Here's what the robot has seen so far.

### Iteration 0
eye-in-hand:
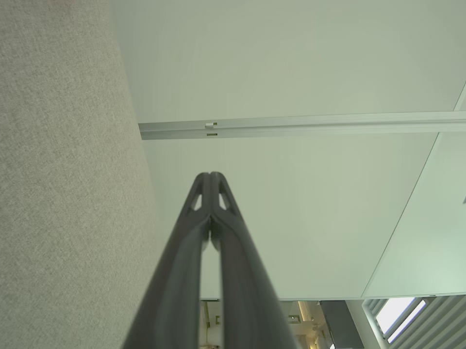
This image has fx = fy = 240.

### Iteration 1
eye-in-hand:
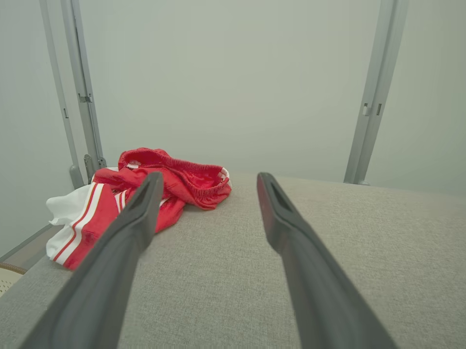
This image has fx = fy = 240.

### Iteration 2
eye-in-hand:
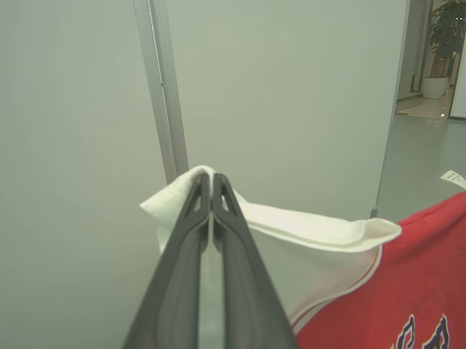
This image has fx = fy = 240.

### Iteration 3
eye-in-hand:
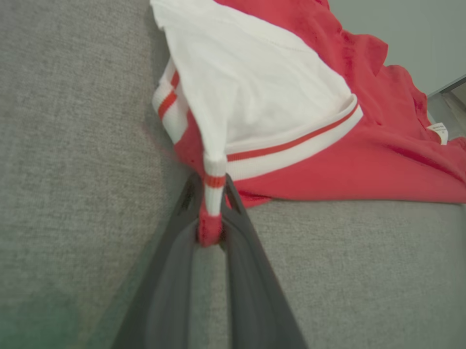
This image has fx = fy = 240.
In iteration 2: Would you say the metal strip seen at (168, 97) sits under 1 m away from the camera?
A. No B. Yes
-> B
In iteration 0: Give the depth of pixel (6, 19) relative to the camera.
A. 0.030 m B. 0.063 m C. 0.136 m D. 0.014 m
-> C
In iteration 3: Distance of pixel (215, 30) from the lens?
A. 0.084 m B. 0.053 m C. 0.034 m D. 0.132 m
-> D
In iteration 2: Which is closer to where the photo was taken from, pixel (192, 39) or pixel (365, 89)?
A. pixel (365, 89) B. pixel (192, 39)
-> B
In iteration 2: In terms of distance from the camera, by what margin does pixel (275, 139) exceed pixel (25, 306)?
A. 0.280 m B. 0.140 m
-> A
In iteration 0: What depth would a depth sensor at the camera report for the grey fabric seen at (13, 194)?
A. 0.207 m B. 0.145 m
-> B
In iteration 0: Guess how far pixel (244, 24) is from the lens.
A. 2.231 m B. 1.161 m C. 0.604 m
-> C
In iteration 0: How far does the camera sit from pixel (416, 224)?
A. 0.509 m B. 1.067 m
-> B
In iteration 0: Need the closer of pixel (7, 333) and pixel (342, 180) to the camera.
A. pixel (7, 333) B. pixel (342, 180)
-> A
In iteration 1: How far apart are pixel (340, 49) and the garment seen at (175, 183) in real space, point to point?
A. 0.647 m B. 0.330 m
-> A
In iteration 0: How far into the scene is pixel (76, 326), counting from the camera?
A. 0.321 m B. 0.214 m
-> B
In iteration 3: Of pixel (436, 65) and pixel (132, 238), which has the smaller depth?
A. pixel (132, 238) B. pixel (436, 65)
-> A
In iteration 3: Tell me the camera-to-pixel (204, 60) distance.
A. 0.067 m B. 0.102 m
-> B
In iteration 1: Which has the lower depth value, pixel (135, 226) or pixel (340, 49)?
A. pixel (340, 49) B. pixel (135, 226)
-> B
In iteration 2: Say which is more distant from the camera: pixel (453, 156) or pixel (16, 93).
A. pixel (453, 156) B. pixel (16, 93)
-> A
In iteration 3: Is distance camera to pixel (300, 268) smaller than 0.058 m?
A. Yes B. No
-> B
